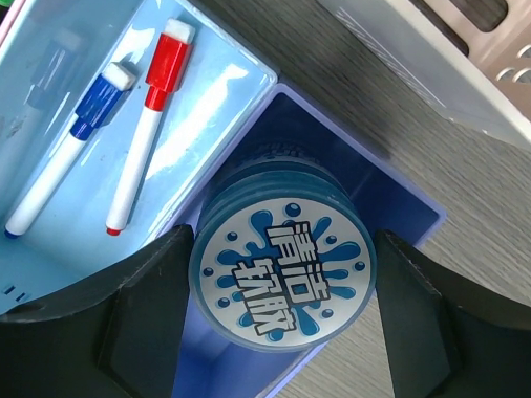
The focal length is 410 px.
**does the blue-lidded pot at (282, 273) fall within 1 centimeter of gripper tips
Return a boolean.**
False

